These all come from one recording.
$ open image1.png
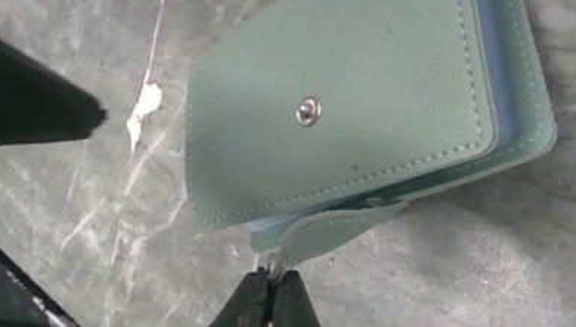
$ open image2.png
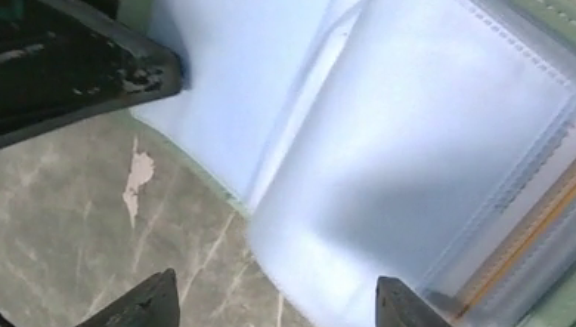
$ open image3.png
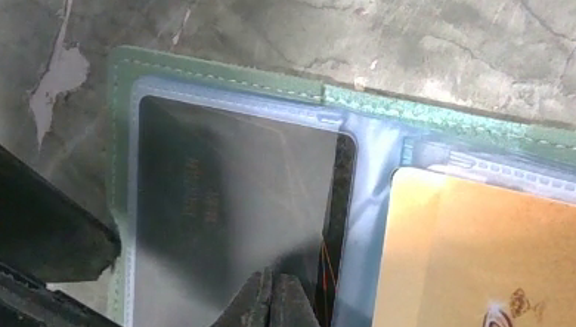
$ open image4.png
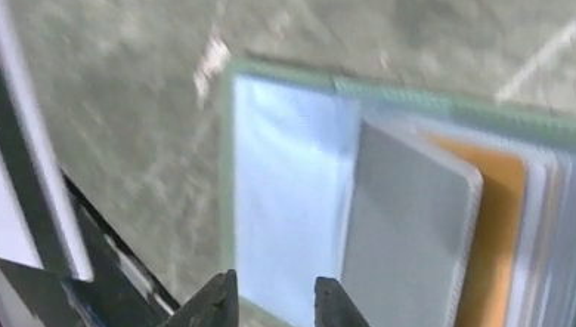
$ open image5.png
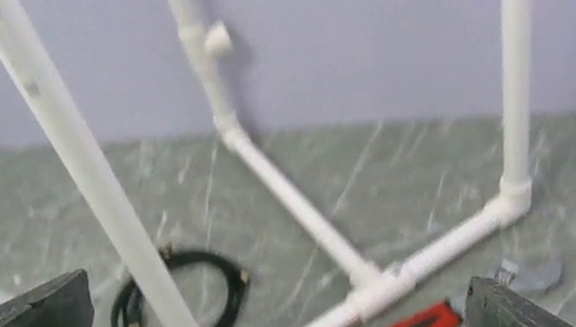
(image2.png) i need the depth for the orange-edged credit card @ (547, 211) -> 0.139 m
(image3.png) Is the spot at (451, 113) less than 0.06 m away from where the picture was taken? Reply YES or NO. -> NO
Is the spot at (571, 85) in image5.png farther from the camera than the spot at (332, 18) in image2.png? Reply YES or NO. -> YES
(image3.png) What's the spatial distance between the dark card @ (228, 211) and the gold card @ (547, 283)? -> 0.077 m
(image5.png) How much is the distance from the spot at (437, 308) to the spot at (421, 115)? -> 0.322 m
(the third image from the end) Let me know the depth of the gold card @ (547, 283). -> 0.114 m
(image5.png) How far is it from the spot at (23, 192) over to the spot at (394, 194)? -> 0.560 m
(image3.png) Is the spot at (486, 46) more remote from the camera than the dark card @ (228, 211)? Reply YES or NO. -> NO
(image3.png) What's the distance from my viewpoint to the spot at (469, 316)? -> 0.121 m
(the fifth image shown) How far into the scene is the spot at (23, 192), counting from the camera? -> 0.969 m
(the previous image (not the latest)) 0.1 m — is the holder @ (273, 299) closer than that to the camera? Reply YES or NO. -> NO
